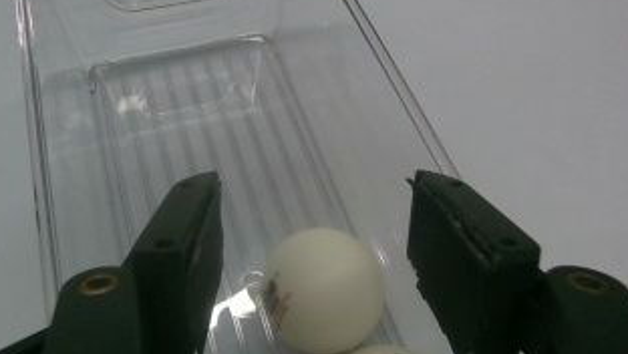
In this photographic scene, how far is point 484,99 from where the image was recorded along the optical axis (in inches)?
8.96

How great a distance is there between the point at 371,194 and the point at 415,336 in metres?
0.060

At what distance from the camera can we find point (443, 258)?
8.8 centimetres

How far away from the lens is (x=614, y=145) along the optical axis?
0.226m

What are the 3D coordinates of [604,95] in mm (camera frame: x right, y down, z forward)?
(150, -42, 241)

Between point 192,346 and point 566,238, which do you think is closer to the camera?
point 192,346

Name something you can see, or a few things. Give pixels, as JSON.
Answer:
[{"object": "bin", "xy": [49, 139]}]

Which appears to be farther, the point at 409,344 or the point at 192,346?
the point at 409,344

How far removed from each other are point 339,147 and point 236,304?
0.273 feet

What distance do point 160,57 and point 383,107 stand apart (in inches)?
4.41

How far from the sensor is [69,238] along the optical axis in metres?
0.164

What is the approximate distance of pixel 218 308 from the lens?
0.529ft

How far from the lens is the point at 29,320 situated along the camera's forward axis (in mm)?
150

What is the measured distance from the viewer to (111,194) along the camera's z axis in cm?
17.5

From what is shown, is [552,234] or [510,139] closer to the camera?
[552,234]

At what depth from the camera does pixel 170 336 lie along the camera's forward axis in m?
0.074

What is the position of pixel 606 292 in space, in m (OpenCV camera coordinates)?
(0.044, 0.017, 0.069)

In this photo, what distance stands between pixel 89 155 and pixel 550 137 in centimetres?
21.5
